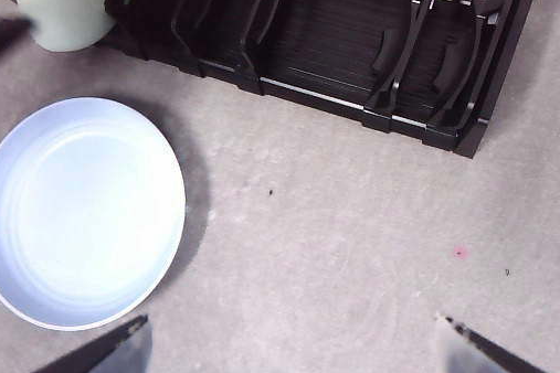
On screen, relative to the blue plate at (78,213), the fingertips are lower.
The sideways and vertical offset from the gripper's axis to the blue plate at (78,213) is 7.9 inches left and 2.9 inches down.
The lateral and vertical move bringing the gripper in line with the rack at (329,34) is 0.9 inches right and 3.0 inches up.
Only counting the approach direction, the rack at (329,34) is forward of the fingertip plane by 13.2 inches.
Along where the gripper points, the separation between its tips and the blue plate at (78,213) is 12.2 inches.
